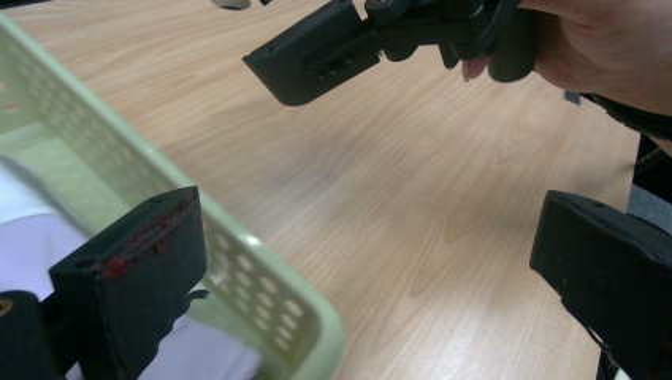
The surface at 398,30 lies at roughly 10 centimeters from the camera.
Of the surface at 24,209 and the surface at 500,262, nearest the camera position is the surface at 24,209.
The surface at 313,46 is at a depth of 11 centimeters.
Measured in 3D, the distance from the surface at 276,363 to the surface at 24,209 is 14 centimeters.
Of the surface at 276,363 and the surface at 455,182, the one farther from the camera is the surface at 455,182.
